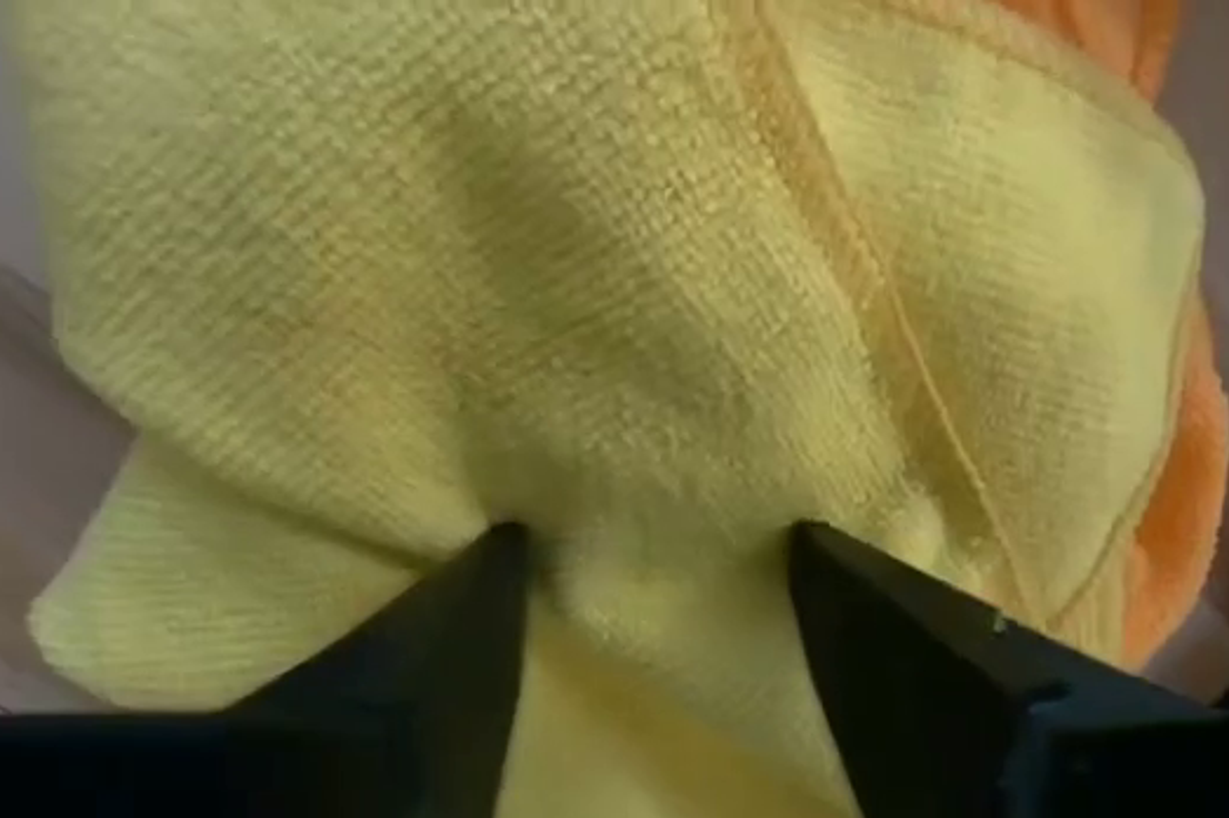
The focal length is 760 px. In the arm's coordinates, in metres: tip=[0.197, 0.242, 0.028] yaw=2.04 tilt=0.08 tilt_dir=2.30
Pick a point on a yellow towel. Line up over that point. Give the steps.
Yellow towel: pixel (609, 353)
Spot straight below the gripper: (671, 553)
Error right in the picture ≈ -0.010 m
Error up in the picture ≈ 0.031 m
Picture right, in the arm's axes = (cos(yaw), sin(yaw)) = (cos(2.04), sin(2.04)) = (-0.452, 0.892)
Picture up, in the arm's axes = (-sin(yaw), cos(yaw)) = (-0.892, -0.452)
Move = error right · picture right + error up · picture up = -0.010 · (-0.452, 0.892) + 0.031 · (-0.892, -0.452) = (-0.023, -0.023) m
New position = tip + move = (0.197, 0.242) + (-0.023, -0.023) = (0.174, 0.219) m
Length of the move = √((-0.023)² + (-0.023)²) = 0.033 m
Lined up before moving (within 0.02 m)? 0.033 ≥ 0.02, so no
